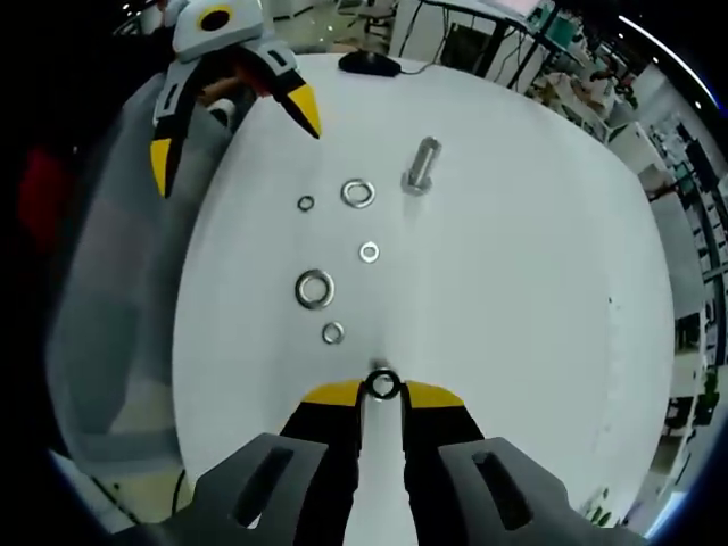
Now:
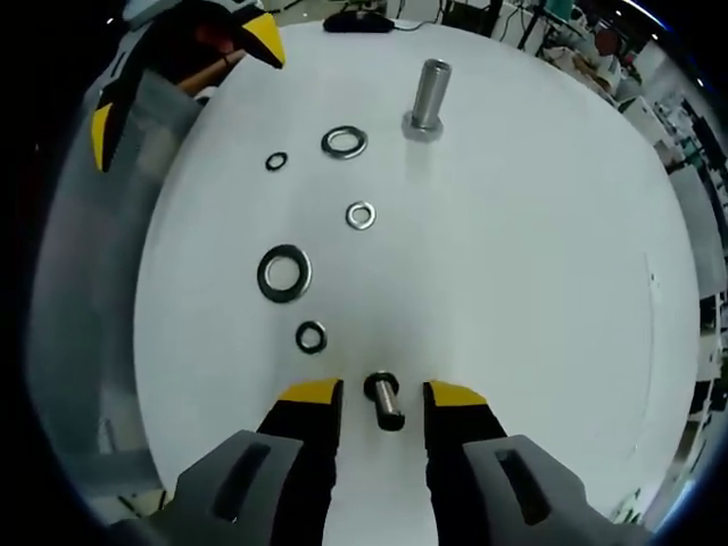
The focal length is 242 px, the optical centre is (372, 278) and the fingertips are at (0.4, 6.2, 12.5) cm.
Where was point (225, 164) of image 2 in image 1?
[261, 198]
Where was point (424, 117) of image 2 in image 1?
[418, 179]
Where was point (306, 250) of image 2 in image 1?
[330, 274]
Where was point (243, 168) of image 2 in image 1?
[277, 205]
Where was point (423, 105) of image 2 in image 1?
[418, 170]
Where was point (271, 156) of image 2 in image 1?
[301, 198]
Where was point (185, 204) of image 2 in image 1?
[226, 227]
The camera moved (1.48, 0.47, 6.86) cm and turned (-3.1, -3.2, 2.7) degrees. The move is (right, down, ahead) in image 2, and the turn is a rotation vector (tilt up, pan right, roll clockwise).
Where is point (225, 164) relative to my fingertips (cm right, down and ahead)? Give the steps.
In image 1: (261, 198)
Lens distortion: too large to triangulate
Depth ≈ 16.0 cm
Right of the camera ≈ -12.4 cm
Down from the camera ≈ -9.6 cm
Offset = (right, down, depth) − fingertips = (-12.4, -9.6, 16.0) − (0.4, 6.2, 12.5) = (-12.8, -15.8, 3.5) cm
Between the fingers? no
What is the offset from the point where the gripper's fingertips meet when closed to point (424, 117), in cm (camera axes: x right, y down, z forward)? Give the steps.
In image 1: (418, 179)
Lens distortion: too large to triangulate
Depth ≈ 14.7 cm
Right of the camera ≈ 3.8 cm
Down from the camera ≈ -11.9 cm
Offset = (right, down, depth) − fingertips = (3.8, -11.9, 14.7) − (0.4, 6.2, 12.5) = (3.4, -18.1, 2.2) cm
Between the fingers? no
